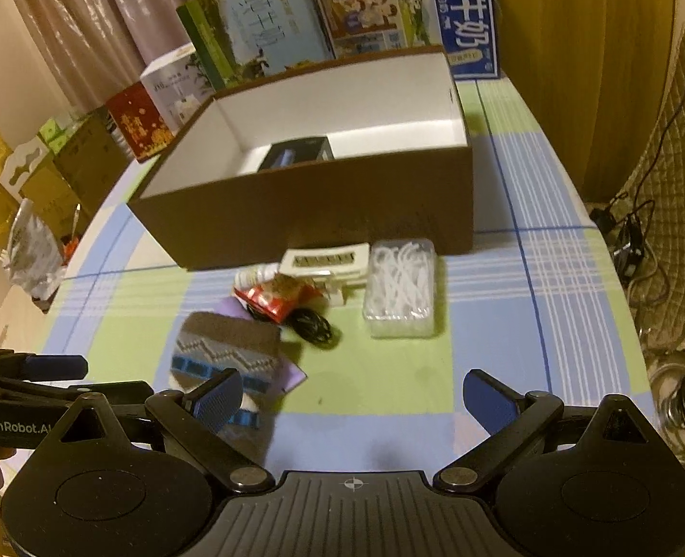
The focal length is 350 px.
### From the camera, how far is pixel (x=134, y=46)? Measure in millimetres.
The depth is 1187 millimetres.

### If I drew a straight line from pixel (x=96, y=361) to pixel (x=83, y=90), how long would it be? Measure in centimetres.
Just about 189.7 centimetres.

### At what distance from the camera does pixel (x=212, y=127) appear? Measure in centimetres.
47.6 centimetres, roughly.

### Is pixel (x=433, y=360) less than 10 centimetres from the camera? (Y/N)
N.

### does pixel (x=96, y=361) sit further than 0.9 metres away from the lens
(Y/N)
N.

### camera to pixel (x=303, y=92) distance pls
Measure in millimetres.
It's about 453 millimetres away.

